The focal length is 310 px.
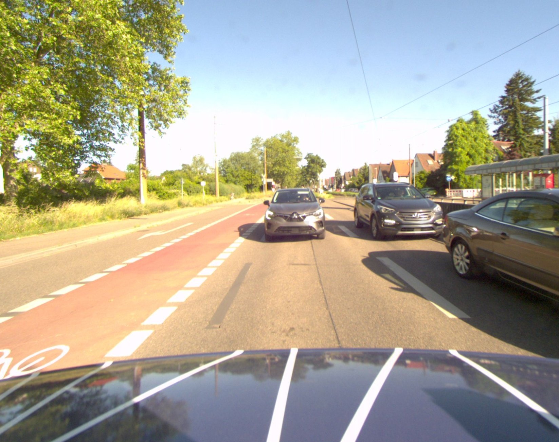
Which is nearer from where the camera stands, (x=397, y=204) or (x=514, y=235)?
(x=514, y=235)

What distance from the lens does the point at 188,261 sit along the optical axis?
7678mm

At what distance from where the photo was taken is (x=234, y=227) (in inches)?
559

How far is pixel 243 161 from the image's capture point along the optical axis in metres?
68.9

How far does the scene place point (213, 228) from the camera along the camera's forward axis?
1378 centimetres

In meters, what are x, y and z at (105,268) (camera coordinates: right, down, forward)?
(-3.99, 1.06, 7.47)

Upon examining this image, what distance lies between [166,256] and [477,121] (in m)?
51.6

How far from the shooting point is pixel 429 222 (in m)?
8.11

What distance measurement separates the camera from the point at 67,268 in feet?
25.0

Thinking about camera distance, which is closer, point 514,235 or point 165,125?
point 514,235

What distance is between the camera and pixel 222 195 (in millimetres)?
43276

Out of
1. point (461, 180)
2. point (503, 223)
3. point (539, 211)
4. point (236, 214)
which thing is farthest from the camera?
point (461, 180)

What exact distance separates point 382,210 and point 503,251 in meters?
4.86

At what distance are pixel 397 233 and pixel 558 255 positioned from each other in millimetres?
5248

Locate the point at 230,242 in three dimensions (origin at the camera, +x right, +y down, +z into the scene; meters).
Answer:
(-1.56, 0.65, 10.14)

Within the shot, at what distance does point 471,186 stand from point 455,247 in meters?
46.7

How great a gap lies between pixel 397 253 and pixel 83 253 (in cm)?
876

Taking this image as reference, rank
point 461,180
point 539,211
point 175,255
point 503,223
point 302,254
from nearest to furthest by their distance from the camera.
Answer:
point 539,211 → point 503,223 → point 302,254 → point 175,255 → point 461,180

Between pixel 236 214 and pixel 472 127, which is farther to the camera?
pixel 472 127

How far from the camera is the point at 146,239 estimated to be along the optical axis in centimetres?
1163

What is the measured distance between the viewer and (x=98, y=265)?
7737mm

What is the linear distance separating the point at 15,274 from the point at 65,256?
1818 mm

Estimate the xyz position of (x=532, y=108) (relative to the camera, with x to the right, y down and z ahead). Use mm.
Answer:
(57647, -25616, 65562)
